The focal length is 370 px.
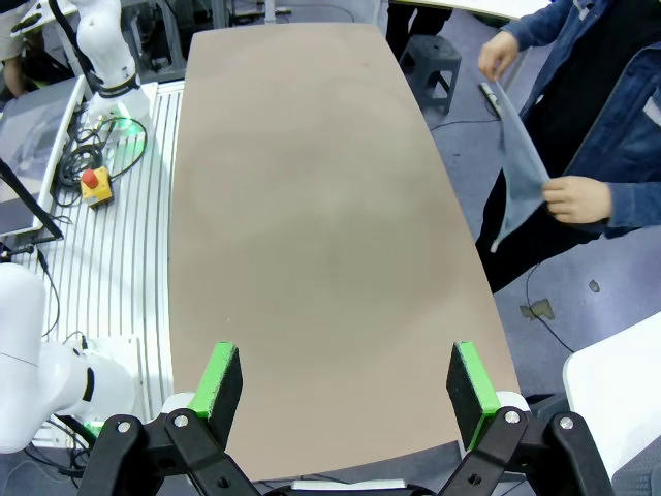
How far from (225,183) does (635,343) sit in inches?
40.31

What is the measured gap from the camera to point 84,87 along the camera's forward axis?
986 mm

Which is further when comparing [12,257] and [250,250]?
[12,257]

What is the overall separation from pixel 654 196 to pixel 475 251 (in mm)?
381

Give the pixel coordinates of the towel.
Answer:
(516,166)

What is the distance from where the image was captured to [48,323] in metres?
0.696

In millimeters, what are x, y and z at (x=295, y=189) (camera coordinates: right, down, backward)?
(-75, -137, -748)

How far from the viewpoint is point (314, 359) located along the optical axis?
23.88 inches

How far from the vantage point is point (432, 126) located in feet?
7.026

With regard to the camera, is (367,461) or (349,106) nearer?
(367,461)

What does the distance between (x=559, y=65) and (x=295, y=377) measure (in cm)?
75.2

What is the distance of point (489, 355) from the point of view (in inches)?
25.14

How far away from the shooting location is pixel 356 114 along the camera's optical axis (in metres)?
0.864

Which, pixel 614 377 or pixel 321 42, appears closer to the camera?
pixel 614 377

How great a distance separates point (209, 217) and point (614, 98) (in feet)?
2.574

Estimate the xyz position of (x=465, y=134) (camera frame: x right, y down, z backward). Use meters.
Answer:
(0.821, -0.759, -2.146)

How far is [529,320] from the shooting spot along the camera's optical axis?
1.645m

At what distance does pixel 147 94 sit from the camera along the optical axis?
3.334ft
